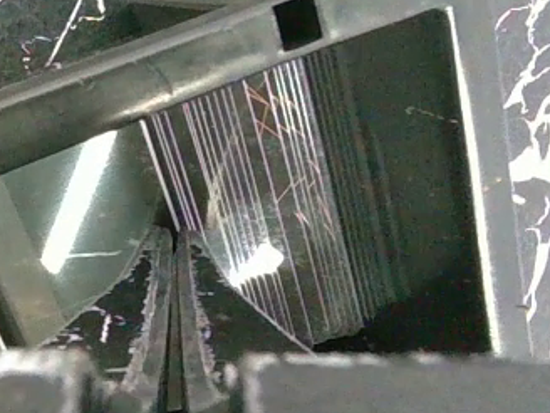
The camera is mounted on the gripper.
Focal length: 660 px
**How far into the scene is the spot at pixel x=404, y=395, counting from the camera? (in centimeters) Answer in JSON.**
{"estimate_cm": 3.5}

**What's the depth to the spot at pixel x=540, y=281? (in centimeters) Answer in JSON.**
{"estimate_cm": 25.5}

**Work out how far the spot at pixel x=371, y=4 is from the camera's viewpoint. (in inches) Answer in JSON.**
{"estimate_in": 4.0}

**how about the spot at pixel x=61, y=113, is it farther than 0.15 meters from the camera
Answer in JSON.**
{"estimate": false}

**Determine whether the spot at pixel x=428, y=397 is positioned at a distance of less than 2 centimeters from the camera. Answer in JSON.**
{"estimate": false}

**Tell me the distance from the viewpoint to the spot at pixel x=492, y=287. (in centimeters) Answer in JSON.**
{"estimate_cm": 15.0}

